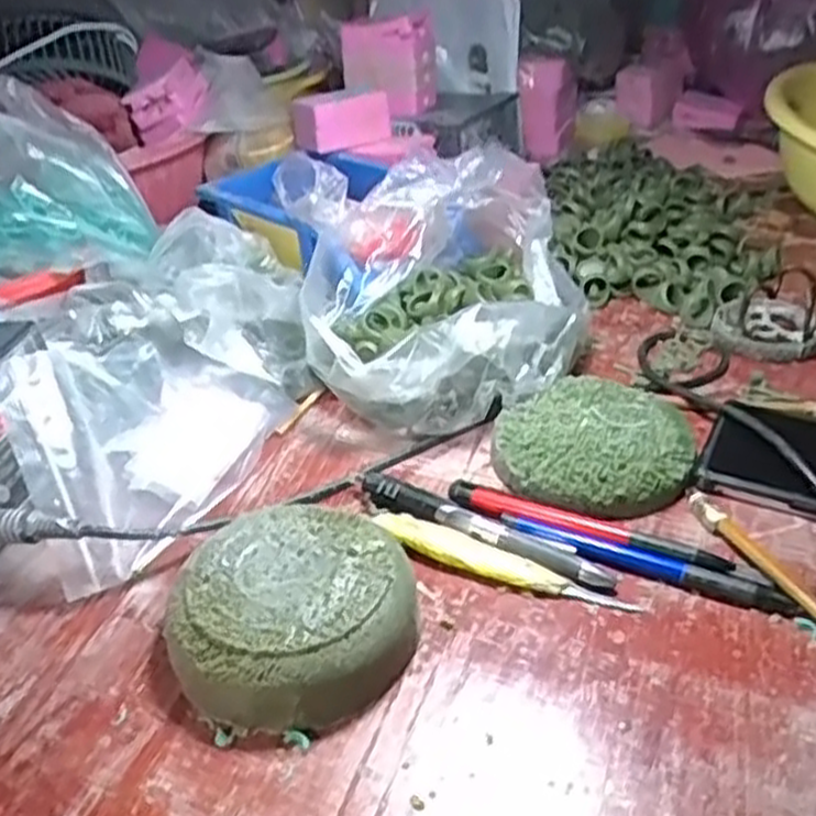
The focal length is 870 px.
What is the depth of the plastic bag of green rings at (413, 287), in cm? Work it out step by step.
Opposite edges: (300, 299), (587, 301)
Real size across the line of sight ≈ 18.2 cm
Apparent size = √((587 - 300)² + (301 - 299)²) = 287 px
Distance = focal length · real size / apparent size = 870 · 18.2 / 287 = 55.2 cm
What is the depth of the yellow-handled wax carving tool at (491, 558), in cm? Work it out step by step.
Opposite edges: (378, 512), (630, 612)
Real size across the line of sight ≈ 12.9 cm
Apparent size = √((630 - 378)² + (612 - 512)²) = 271 px
Distance = focal length · real size / apparent size = 870 · 12.9 / 271 = 41.4 cm
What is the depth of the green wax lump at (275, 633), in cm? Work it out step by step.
Opposite edges: (163, 619), (419, 619)
Real size across the line of sight ≈ 11.0 cm
Apparent size = 419 - 163 = 256 px
Distance = focal length · real size / apparent size = 870 · 11.0 / 256 = 37.4 cm
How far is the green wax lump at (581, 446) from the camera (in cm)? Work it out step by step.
Opposite edges: (496, 420), (693, 472)
Real size across the line of sight ≈ 11.1 cm
Apparent size = √((693 - 496)² + (472 - 420)²) = 204 px
Distance = focal length · real size / apparent size = 870 · 11.1 / 204 = 47.3 cm
